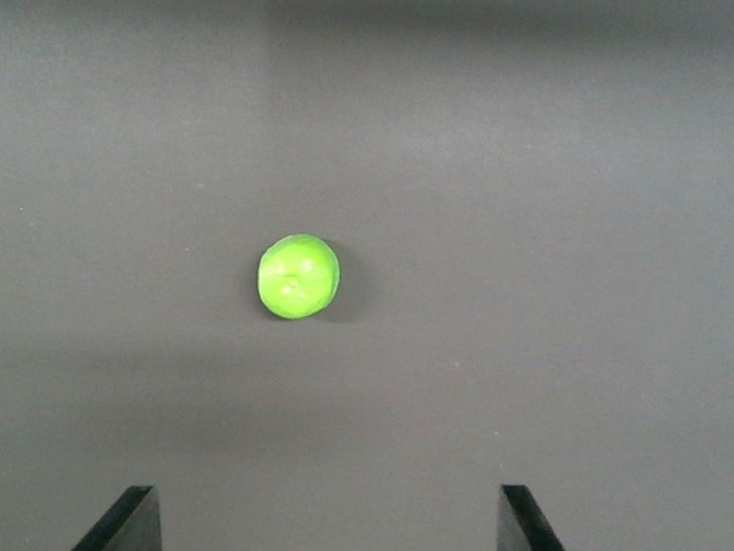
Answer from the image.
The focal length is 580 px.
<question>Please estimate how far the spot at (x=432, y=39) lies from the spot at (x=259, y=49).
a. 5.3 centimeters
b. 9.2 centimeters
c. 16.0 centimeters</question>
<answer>c.</answer>
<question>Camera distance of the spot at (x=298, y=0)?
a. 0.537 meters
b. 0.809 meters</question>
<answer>a.</answer>
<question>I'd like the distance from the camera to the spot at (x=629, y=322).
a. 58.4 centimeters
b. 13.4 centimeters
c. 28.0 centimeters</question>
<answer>a.</answer>
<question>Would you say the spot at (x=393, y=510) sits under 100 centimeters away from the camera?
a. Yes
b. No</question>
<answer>a.</answer>
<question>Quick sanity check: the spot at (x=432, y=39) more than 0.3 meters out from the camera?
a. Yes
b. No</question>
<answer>a.</answer>
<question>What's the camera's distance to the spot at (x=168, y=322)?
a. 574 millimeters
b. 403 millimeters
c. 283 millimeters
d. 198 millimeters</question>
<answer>a.</answer>
